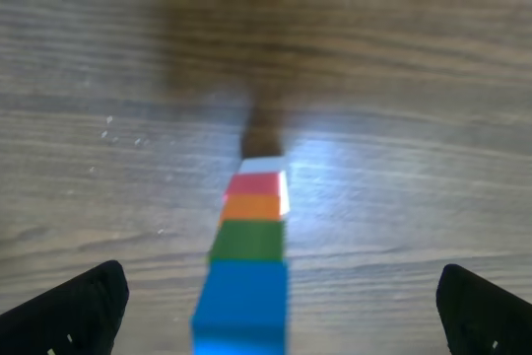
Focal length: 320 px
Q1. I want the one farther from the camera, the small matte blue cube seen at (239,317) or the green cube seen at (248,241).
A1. green cube

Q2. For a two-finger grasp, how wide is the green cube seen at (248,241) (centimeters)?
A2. 2.7

